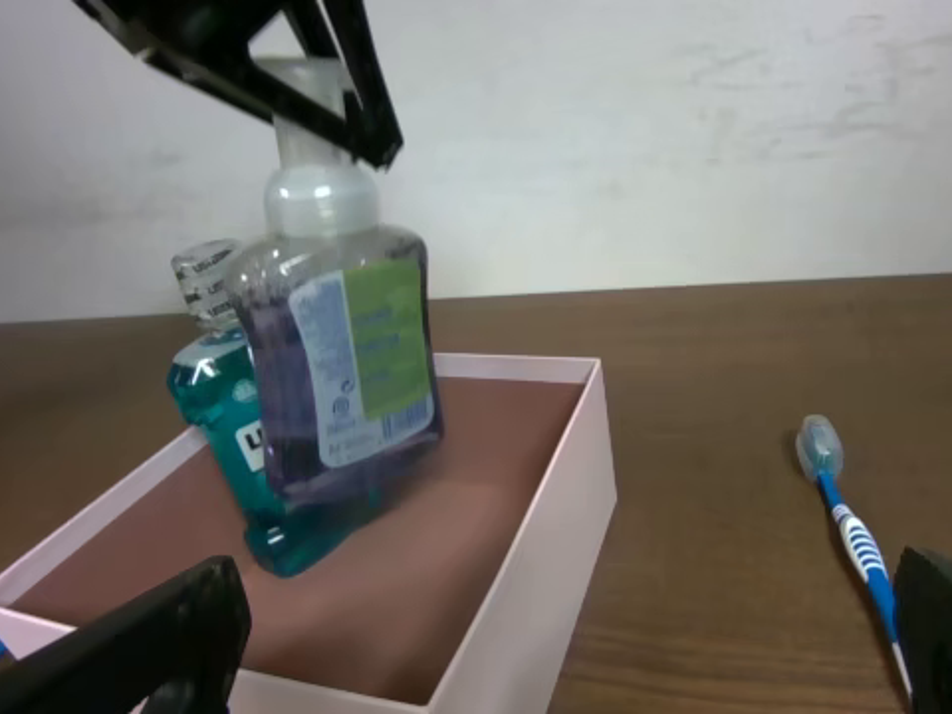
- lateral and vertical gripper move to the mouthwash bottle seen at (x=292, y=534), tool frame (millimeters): 137 left and 153 down
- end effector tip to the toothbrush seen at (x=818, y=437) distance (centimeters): 30
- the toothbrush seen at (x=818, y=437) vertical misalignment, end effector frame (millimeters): 120 down
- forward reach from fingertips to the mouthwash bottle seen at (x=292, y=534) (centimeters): 19
